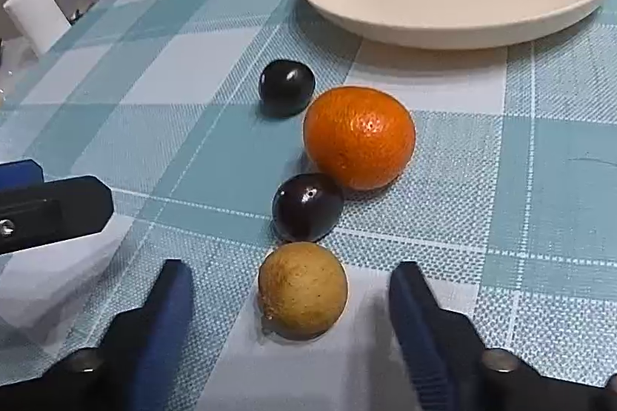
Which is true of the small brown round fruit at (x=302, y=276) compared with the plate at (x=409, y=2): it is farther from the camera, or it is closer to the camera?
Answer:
closer
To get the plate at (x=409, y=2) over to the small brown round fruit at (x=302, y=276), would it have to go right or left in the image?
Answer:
left
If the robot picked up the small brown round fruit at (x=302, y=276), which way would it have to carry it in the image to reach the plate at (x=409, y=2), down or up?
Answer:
up
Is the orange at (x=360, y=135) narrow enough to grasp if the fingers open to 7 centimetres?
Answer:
Yes
